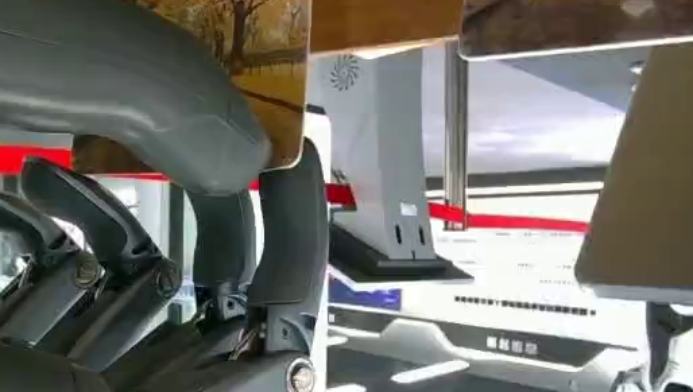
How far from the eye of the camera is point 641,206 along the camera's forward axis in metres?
0.15

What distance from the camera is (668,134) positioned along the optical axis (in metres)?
0.16

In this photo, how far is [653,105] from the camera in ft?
0.55

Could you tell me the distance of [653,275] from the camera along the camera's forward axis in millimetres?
144

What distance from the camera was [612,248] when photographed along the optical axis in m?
0.15

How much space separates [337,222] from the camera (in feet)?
5.00
